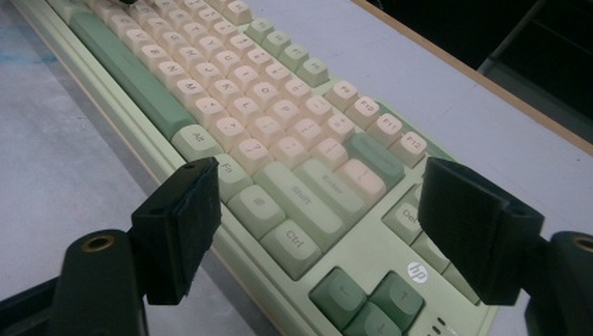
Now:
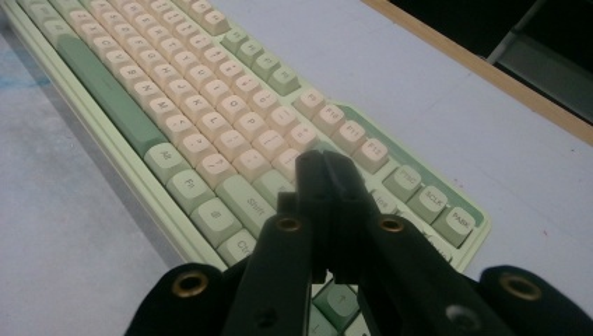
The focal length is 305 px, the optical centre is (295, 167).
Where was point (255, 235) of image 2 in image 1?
[302, 226]
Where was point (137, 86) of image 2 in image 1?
[162, 65]
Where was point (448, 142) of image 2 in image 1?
[466, 146]
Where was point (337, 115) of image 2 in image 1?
[372, 108]
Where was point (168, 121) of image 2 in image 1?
[198, 102]
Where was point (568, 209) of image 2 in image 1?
[586, 215]
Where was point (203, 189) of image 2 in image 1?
[242, 175]
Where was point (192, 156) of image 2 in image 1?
[226, 139]
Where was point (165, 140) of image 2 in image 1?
[195, 122]
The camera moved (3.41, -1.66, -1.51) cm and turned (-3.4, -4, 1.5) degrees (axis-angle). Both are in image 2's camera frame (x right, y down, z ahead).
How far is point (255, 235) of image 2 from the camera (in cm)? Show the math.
In image 1: (302, 226)
Lens distortion: small
With the camera's turn undone = (302, 226) rotated by (3.4, 4, -1.5) degrees = (325, 207)
Shift in x = 325 - 255 = 70 px
Pixels from centre = 325 - 295 = 30 px
Depth = (focal length · move right - pixels from centre · move ahead) / shift = (305 · 3.41 - 30 · (-1.51)) / 70 = (1040.05 - (-45.3)) / 70 = 1085.35 / 70 = 15.5 cm
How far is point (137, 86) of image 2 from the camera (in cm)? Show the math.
In image 1: (162, 65)
Lens distortion: small
With the camera's turn undone = (162, 65) rotated by (3.4, 4, -1.5) degrees = (181, 51)
Shift in x = 181 - 137 = 44 px
Pixels from centre = 181 - 295 = -114 px
Depth = (focal length · move right - pixels from centre · move ahead) / shift = (305 · 3.41 - (-114) · (-1.51)) / 44 = (1040.05 - 172.14) / 44 = 867.91 / 44 = 19.7 cm
